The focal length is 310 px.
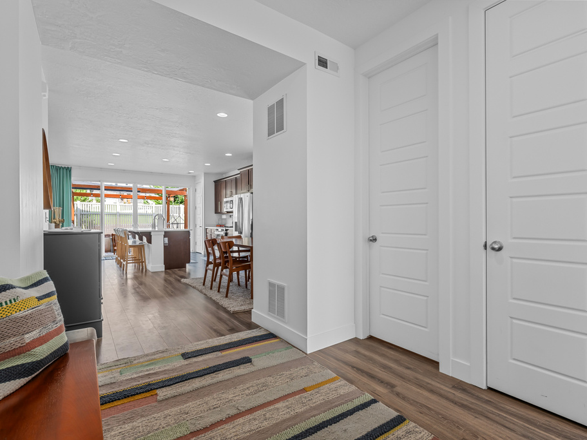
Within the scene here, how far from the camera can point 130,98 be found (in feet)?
12.6

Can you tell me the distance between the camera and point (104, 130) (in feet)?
16.7

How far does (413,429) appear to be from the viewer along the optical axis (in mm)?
1610

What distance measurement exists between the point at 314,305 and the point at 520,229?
5.12 ft

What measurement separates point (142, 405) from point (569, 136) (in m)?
2.83

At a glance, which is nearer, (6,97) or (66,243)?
(6,97)

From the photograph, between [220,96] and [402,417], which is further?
[220,96]

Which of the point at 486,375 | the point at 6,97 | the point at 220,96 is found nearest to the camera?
the point at 6,97

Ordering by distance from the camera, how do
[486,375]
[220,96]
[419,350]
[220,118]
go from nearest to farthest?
[486,375] < [419,350] < [220,96] < [220,118]

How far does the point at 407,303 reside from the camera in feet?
8.50

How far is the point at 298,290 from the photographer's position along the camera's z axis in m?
2.70

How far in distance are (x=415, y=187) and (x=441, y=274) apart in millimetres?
707

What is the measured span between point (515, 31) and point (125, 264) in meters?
6.63

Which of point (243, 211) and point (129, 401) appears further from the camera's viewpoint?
point (243, 211)

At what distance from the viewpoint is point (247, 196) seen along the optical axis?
771cm

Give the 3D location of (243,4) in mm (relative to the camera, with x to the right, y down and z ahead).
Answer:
(-363, -1577, 2270)

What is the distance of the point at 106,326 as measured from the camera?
316 centimetres

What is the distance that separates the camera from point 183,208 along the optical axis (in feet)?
34.8

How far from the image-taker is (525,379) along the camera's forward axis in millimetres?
1859

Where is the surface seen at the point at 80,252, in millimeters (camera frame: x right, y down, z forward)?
(-1855, 280, 2691)

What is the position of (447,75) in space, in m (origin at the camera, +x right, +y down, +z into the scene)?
(1.09, -1.02, 2.22)

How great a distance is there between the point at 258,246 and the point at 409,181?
1.59 meters

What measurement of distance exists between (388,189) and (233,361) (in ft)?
6.19
